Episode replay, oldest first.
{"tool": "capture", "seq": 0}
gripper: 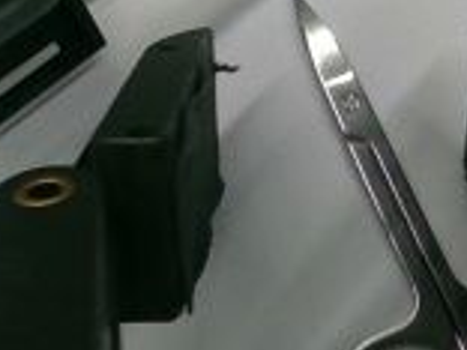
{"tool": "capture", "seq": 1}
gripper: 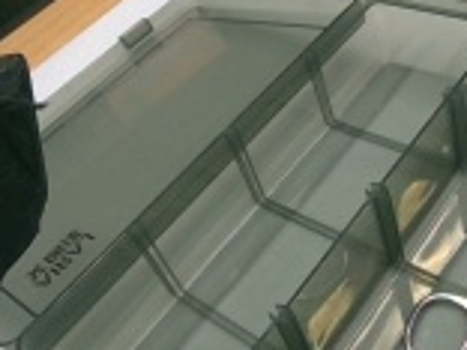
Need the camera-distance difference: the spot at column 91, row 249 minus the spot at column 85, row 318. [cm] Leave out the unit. 4.1
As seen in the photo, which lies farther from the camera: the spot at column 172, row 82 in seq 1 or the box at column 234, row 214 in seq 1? spot at column 172, row 82 in seq 1
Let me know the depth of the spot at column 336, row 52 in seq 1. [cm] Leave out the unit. 27.1
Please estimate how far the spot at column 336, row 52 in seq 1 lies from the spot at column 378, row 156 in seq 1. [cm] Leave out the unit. 4.9
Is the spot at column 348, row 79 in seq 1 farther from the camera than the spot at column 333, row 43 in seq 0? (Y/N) Y
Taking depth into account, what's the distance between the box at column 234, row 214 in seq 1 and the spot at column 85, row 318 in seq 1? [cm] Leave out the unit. 6.5
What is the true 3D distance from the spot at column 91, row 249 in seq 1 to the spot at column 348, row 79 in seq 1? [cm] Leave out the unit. 12.9
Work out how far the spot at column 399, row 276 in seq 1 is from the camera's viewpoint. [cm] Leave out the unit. 21.9
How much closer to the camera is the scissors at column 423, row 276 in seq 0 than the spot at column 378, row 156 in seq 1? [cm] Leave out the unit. 15.9
